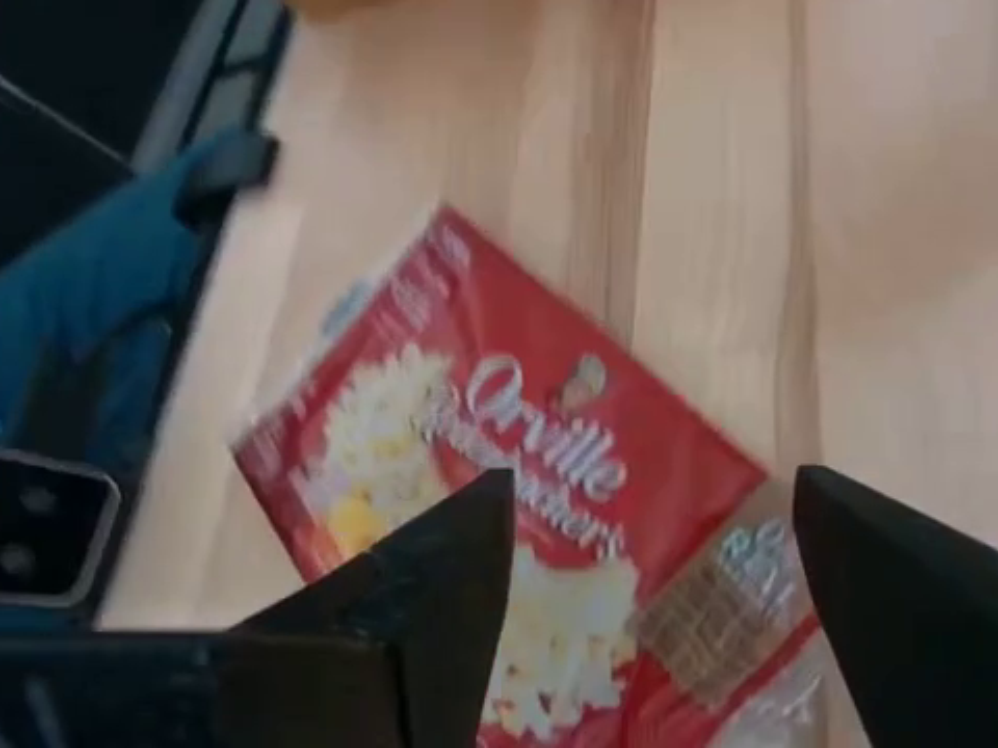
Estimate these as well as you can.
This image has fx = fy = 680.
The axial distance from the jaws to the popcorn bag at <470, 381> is 71 millimeters.
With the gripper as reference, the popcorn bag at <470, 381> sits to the left.
